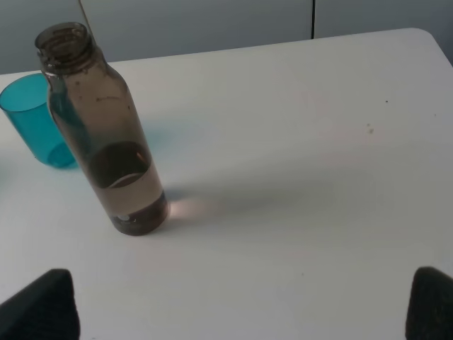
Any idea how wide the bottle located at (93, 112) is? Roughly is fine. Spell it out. six centimetres
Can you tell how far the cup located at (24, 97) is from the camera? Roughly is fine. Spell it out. fifty centimetres
